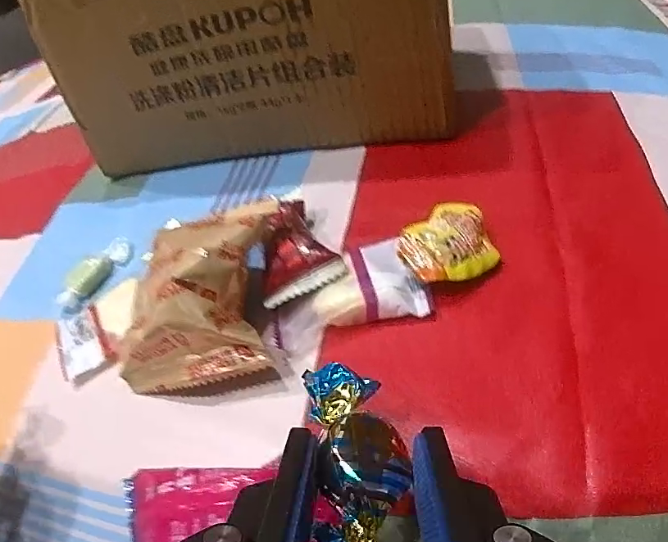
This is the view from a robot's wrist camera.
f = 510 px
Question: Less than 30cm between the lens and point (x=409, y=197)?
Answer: yep

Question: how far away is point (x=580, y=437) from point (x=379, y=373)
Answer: ~7.5cm

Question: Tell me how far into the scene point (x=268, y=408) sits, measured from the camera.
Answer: Depth: 18.0cm.

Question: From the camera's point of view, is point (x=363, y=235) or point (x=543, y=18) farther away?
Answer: That would be point (x=543, y=18).

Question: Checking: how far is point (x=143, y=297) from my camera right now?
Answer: Somewhere near 18.8cm.

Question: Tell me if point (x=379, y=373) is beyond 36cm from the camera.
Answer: nope

